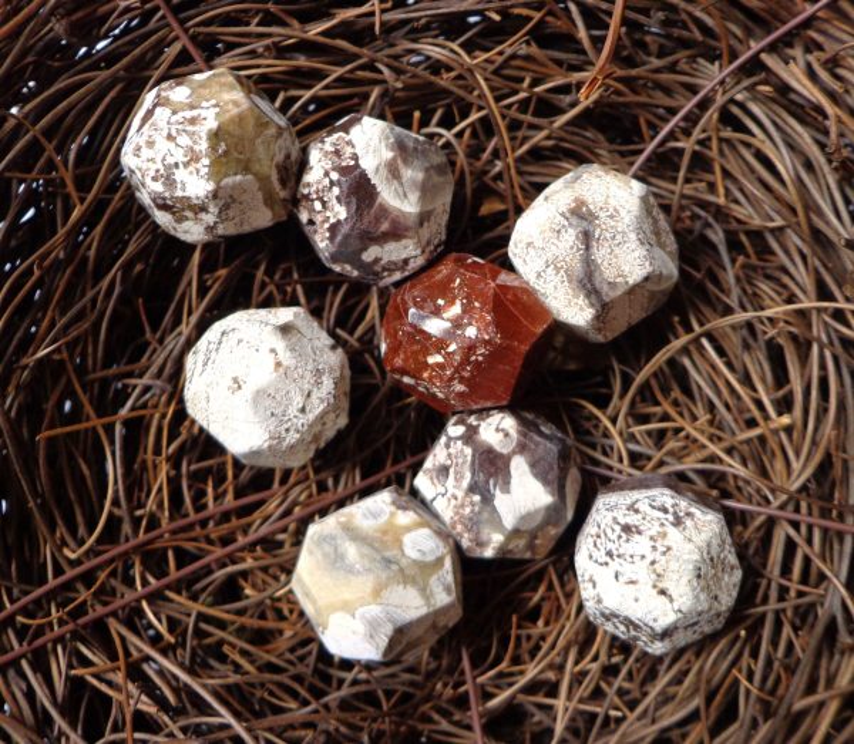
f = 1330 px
Operator: Estimate the speckled white bead @ x=597, y=252's real width, not how big it looks in the image.
Robot: Approx. 0.017 m.
Operator: open gripper how much for the red-orange carnelian bead @ x=463, y=335?
Robot: Approx. 0.019 m.
Operator: Grasp planning: width of the faceted stone bead @ x=211, y=157?
Robot: Approx. 0.019 m.
